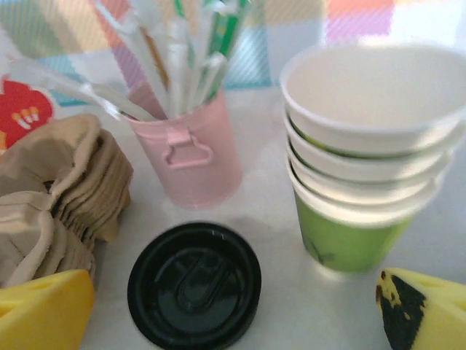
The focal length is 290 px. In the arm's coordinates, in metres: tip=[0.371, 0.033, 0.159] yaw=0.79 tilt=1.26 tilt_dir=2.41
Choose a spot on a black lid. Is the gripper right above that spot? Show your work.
Black lid: at (194, 284)
Where the gripper would land: below the picture
Gap right in the picture ≈ -0.046 m
Gap up in the picture ≈ 0.054 m
Picture right, in the arm's axes = (cos(yaw), sin(yaw)) = (cos(0.79), sin(0.79)) = (0.704, 0.710)
Picture up, in the arm's axes = (-sin(yaw), cos(yaw)) = (-0.710, 0.704)
Move = gap right · picture right + gap up · picture up = -0.046 · (0.704, 0.710) + 0.054 · (-0.710, 0.704) = (-0.071, 0.005) m
Target = tip + move = (0.371, 0.033) + (-0.071, 0.005) = (0.300, 0.038) m
Distance to move = √((-0.071)² + 0.005²) = 0.071 m
Lined up (within 0.02 m)? 0.071 ≥ 0.02, so no
